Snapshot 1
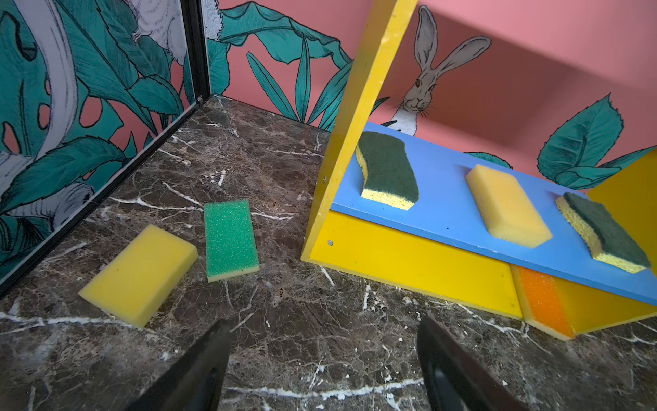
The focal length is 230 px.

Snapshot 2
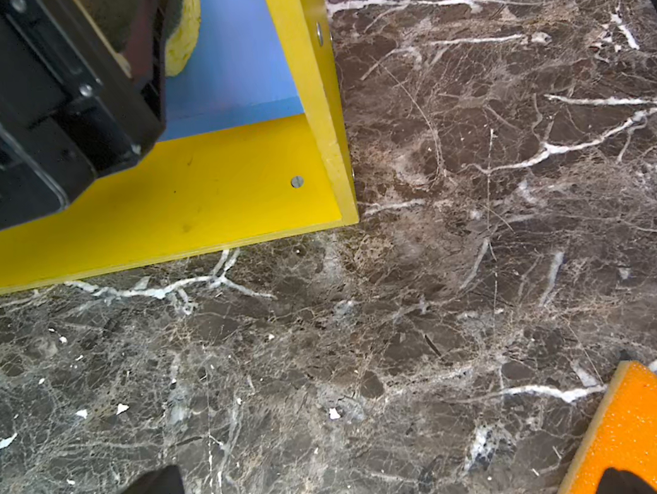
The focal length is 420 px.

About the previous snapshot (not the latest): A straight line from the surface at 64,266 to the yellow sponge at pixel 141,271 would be 10.3 centimetres long.
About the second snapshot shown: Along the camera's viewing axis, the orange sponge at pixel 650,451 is 22.5 centimetres out.
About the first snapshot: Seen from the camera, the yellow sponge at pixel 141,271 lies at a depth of 27.7 centimetres.
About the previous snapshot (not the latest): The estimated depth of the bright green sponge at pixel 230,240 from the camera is 34.1 centimetres.
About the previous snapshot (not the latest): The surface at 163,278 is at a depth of 27.9 centimetres.
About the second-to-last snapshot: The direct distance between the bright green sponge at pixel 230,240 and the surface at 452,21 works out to 57.2 centimetres.
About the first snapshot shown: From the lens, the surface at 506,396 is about 5.8 centimetres away.
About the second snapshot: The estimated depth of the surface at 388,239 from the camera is 31.9 centimetres.
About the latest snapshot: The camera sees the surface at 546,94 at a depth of 33.1 centimetres.
